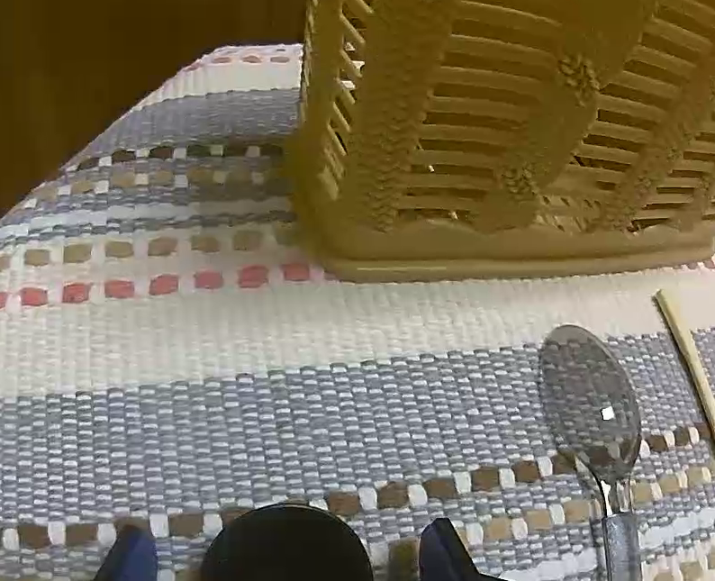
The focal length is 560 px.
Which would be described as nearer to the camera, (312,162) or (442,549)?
(442,549)

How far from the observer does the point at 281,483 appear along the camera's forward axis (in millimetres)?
126

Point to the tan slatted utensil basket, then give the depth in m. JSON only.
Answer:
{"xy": [545, 63], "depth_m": 0.111}

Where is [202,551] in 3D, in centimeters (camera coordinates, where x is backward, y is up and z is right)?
(-11.3, -5.9, -3.5)

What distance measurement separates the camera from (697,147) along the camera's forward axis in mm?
142

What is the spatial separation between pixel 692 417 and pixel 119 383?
0.595 ft

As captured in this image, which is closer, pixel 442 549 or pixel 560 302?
pixel 442 549

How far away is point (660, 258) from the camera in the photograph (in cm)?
19.6

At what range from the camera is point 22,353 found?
0.431 feet

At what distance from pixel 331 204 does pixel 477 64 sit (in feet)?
0.19

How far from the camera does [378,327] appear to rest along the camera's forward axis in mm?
157

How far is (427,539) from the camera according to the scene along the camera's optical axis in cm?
10.7

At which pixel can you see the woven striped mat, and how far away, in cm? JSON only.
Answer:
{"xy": [76, 378], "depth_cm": 13.1}

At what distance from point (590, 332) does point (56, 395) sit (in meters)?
0.16

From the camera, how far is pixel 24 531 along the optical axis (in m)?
0.10

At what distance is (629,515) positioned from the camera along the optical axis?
13.5 centimetres

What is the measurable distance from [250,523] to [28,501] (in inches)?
2.30

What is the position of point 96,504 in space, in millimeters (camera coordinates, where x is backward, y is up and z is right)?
(-113, -49, -62)

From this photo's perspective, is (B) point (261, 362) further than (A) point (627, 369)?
No
